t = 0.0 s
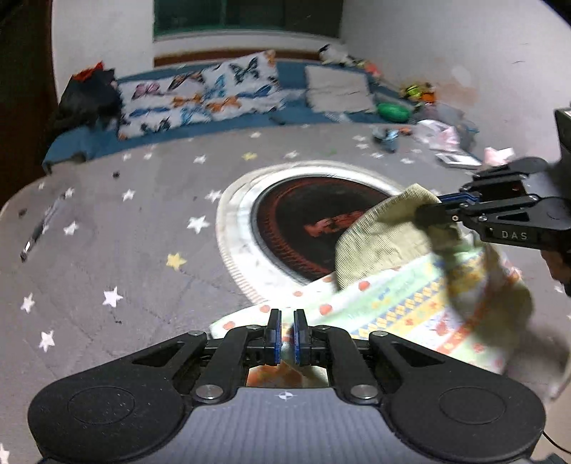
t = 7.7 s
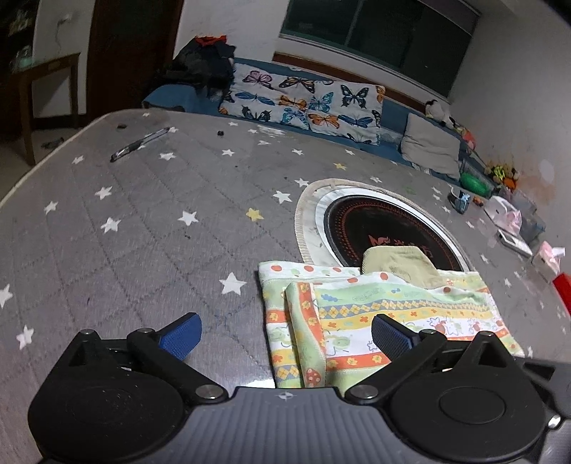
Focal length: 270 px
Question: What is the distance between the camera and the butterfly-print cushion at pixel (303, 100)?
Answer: 1652 millimetres

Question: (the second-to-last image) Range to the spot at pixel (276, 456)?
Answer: 40 millimetres

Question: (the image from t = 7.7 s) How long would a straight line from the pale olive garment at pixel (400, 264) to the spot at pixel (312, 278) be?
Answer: 123 millimetres

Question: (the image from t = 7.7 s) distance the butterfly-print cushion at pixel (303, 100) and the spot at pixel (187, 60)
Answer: 859 millimetres

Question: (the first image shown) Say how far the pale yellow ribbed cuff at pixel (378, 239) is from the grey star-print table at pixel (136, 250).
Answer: 255 millimetres

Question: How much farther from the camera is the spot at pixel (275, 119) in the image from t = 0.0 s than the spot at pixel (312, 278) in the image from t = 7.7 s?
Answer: 1356 millimetres

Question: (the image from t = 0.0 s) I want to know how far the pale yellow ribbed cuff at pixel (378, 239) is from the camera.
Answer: 239 millimetres

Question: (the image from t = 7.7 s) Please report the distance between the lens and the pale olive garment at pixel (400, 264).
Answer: 299 millimetres

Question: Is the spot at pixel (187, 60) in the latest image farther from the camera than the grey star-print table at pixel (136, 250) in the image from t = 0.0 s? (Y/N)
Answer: Y

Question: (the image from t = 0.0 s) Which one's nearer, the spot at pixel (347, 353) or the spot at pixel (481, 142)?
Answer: the spot at pixel (347, 353)

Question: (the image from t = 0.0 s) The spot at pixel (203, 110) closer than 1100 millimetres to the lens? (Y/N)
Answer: N

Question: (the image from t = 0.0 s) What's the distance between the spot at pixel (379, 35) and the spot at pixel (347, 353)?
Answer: 3001 millimetres

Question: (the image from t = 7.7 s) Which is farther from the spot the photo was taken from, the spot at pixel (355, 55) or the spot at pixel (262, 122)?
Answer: the spot at pixel (355, 55)

